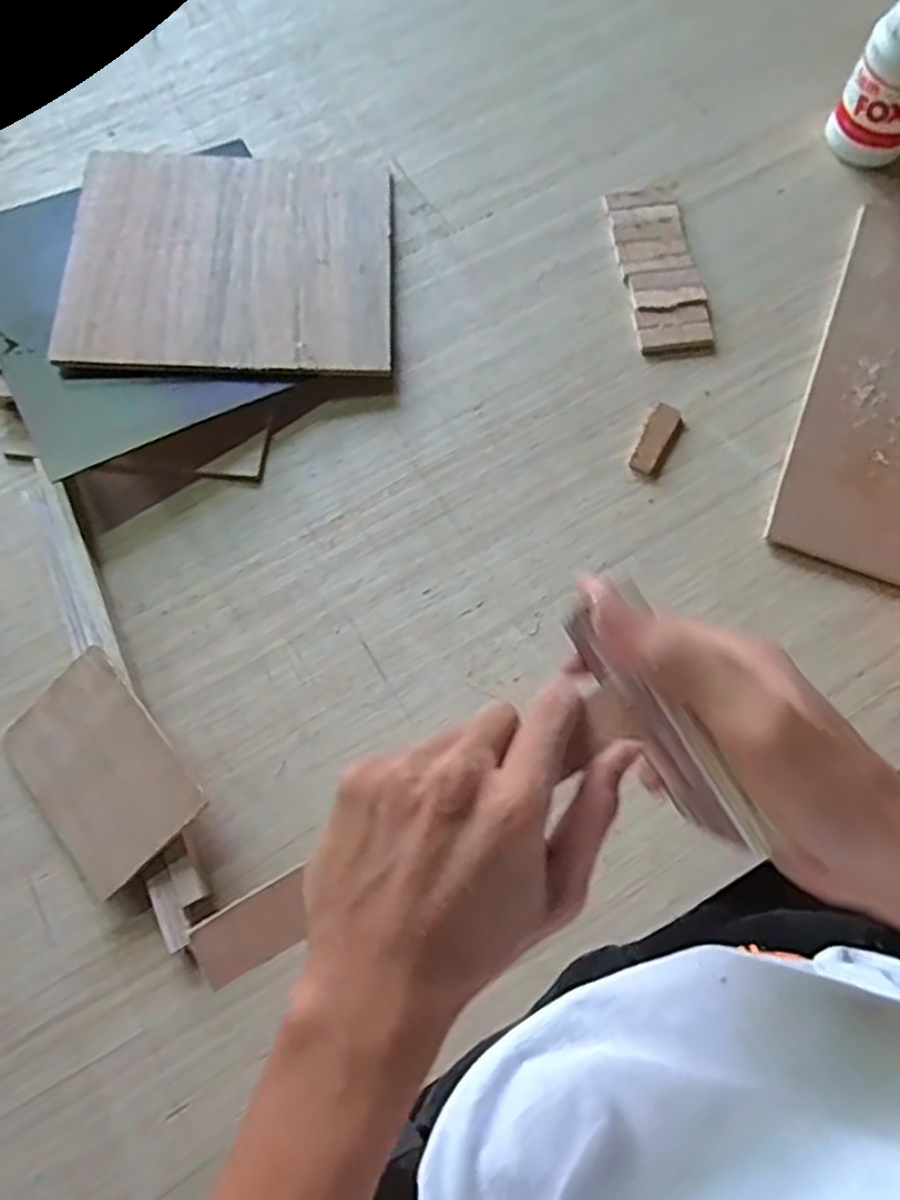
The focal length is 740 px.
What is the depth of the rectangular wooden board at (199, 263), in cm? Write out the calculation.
Edge pixels: (65, 259), (393, 268)
Actual size ≈ 30.7 cm
Size in the image = √((393 - 65)² + (268 - 259)²) = 328 px
Distance = focal length · actual size / size in the image = 740 · 30.7 / 328 = 69.3 cm
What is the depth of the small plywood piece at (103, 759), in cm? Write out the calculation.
Edge pixels: (44, 690), (155, 858)
Actual size ≈ 15.1 cm
Size in the image = √((155 - 44)² + (858 - 690)²) = 201 px
Distance = focal length · actual size / size in the image = 740 · 15.1 / 201 = 55.6 cm
